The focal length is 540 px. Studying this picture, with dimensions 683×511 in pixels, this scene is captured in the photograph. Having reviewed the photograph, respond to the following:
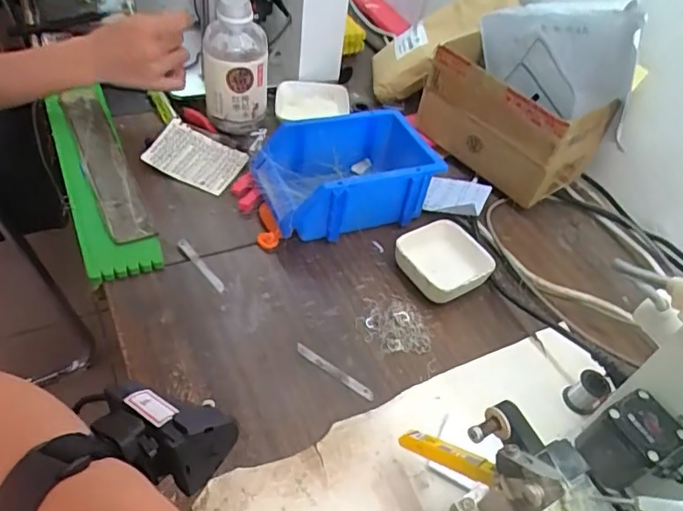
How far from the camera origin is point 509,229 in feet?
2.14

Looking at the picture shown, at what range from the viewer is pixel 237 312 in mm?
507

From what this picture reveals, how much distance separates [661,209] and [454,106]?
0.28 meters

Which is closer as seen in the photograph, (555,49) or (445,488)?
(445,488)

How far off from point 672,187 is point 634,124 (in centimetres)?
8.5

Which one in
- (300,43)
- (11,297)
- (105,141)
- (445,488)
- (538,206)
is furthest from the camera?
(11,297)

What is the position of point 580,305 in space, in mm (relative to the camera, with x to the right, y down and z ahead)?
(246, 52, 557)

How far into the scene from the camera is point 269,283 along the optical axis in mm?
540

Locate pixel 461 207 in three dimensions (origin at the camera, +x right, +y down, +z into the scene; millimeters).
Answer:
(140, -56, 632)

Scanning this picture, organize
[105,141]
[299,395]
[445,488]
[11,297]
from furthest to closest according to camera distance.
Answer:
[11,297]
[105,141]
[299,395]
[445,488]

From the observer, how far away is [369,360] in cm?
49.2

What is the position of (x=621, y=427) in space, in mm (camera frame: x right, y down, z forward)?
(181, 112, 351)

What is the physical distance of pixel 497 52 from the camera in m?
0.70

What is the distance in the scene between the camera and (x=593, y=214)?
674 millimetres

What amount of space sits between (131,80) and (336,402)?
1.610 feet

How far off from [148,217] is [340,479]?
1.056 feet

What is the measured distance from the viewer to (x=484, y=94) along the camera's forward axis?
2.111ft

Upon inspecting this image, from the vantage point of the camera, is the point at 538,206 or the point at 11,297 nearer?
the point at 538,206

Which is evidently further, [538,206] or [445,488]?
[538,206]

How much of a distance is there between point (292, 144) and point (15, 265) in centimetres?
105.0

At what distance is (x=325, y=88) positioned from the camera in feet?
2.74

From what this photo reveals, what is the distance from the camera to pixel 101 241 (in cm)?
52.5

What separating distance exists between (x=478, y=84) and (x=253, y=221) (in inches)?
12.34
